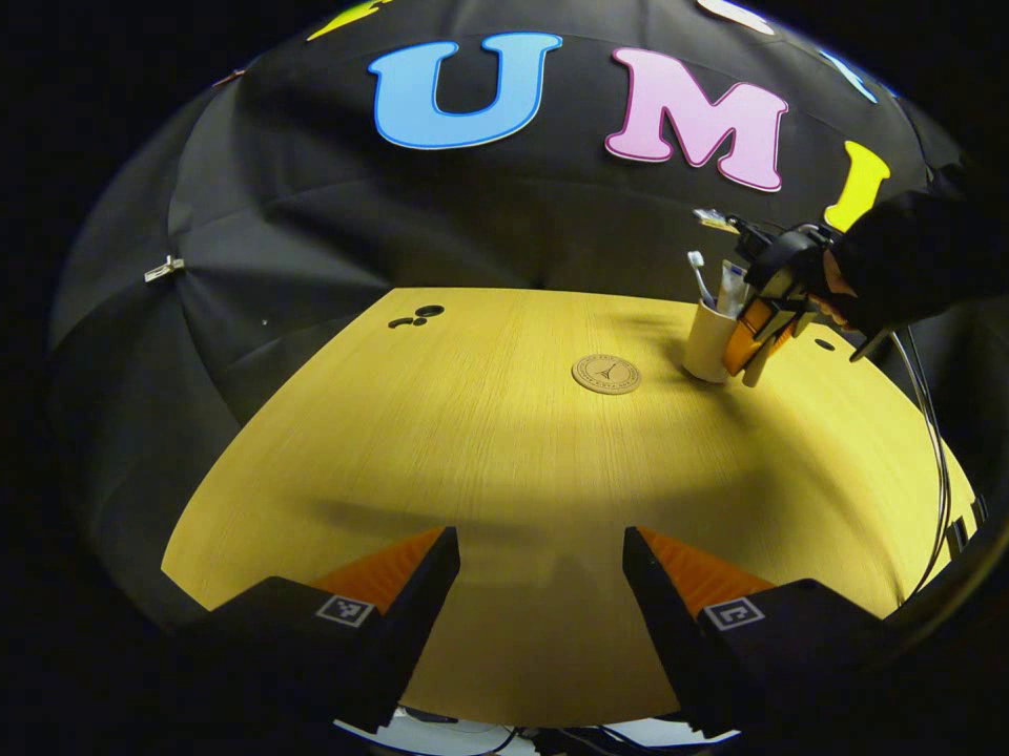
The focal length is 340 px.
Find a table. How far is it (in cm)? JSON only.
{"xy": [462, 452], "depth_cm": 29.8}
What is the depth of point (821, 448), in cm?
30.7
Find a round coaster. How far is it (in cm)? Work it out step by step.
Position in the image: (608, 374)
Edge pixels: (572, 374), (640, 374)
Apparent size = 640 - 572 = 68 px
Real size ≈ 8.9 cm
Distance from the camera = focal length · real size / apparent size = 340 · 8.9 / 68 = 44.5 cm
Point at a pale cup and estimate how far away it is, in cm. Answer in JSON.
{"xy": [707, 344], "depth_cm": 38.5}
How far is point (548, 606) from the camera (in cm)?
18.0
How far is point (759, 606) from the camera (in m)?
0.062
